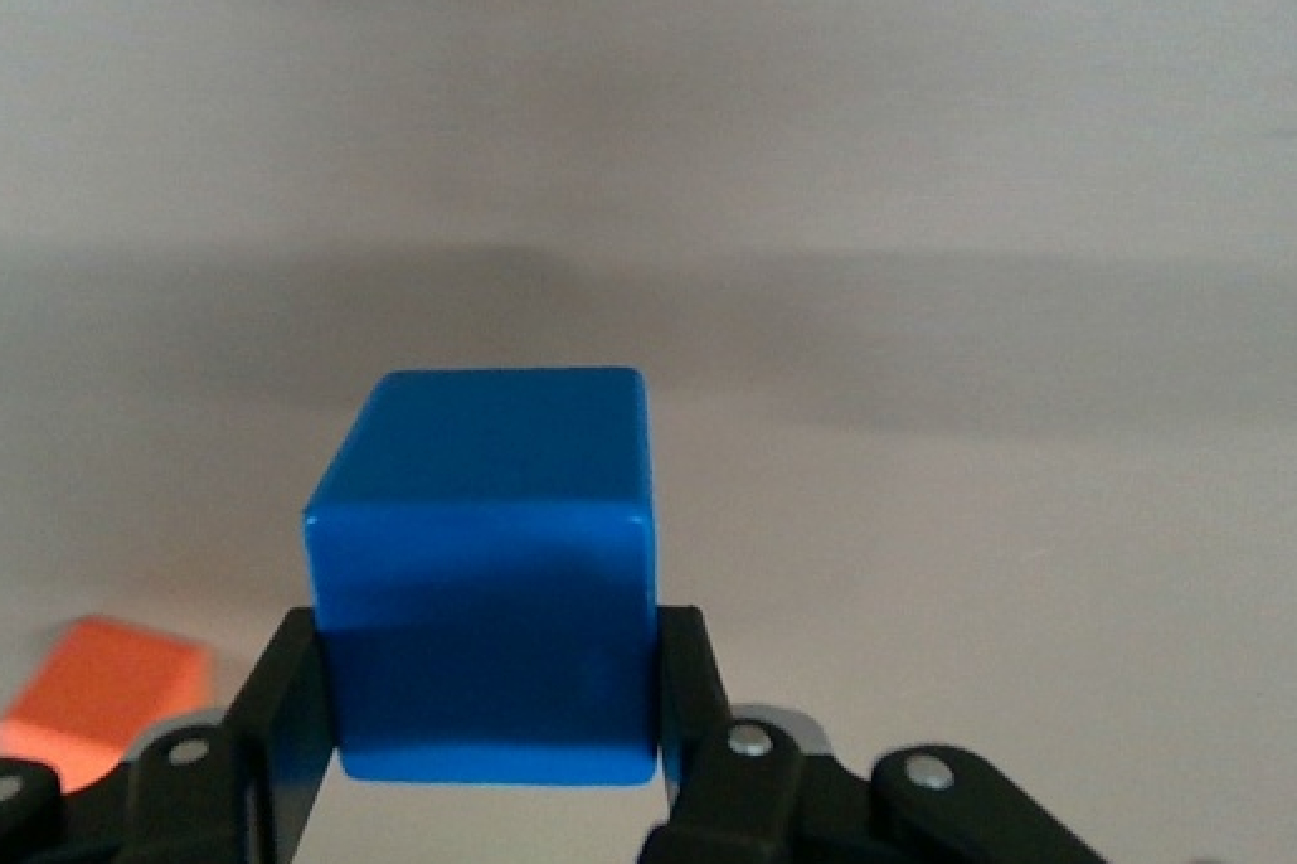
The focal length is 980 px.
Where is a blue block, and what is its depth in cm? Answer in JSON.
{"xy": [482, 507], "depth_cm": 13.4}
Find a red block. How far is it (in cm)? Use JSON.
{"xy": [112, 681], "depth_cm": 33.8}
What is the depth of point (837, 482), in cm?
27.4
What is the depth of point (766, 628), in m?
0.304
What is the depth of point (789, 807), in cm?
10.3
